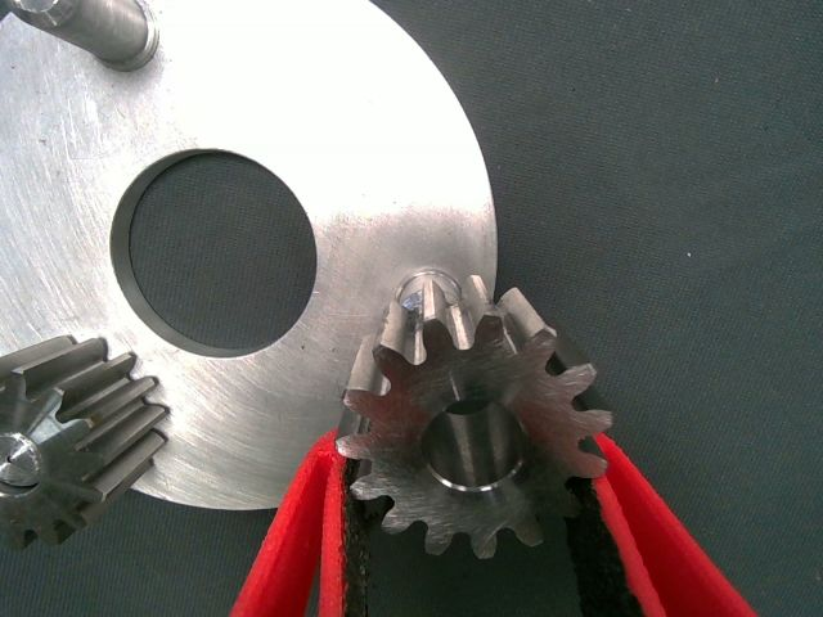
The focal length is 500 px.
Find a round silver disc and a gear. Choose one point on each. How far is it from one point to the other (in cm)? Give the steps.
Round silver disc: pixel (318, 90), depth ~ 11.3 cm
Gear: pixel (470, 442), depth ~ 7.6 cm
Gap in the image plane ~ 7.7 cm
Depth gap = 11.3 - 7.6 = 3.7 cm
Total distance = sqrt(gap in the image plane**2 + depth gap**2) = sqrt(7.7**2 + 3.7**2) = 8.5 cm
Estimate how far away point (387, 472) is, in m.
0.074
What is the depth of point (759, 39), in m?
0.117
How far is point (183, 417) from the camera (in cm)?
13.0
